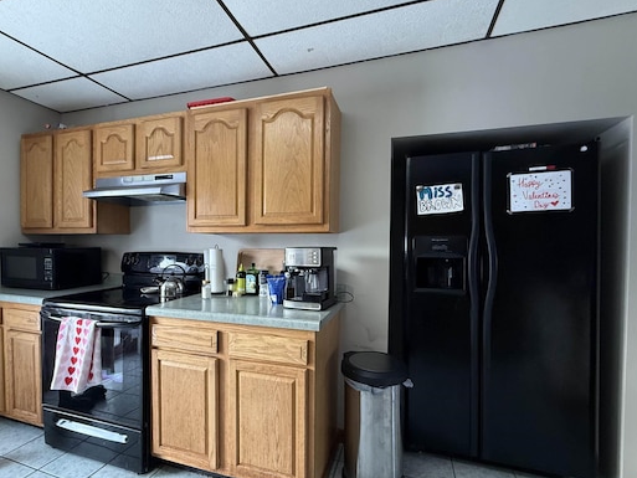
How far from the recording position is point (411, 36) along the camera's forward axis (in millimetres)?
1893

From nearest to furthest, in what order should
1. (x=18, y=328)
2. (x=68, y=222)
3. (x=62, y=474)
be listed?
1. (x=62, y=474)
2. (x=18, y=328)
3. (x=68, y=222)

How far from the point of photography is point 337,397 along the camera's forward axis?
2032mm

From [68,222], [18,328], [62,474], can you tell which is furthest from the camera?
[68,222]

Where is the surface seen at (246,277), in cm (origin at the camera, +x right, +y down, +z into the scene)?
(-51, 27, 216)

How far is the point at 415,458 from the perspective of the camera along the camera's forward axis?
1.92 metres

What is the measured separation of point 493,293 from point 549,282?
0.27 metres

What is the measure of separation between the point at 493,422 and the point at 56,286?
9.75ft

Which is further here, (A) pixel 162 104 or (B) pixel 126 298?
(A) pixel 162 104

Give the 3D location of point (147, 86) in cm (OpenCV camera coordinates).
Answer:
(-130, -114, 234)

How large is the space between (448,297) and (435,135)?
3.28ft

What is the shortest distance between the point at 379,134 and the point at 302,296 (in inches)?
45.3

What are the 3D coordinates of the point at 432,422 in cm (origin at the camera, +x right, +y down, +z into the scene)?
(67, 109, 188)

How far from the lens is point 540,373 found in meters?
1.74

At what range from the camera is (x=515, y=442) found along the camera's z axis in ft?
5.78

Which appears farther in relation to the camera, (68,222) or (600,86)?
(68,222)

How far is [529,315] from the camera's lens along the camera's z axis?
1765 millimetres

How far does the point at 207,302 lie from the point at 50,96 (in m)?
2.22

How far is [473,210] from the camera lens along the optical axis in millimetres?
1832

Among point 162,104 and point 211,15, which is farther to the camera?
point 162,104

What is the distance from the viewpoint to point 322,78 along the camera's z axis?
7.22ft

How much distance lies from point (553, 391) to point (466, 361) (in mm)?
421

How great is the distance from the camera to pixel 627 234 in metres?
1.74
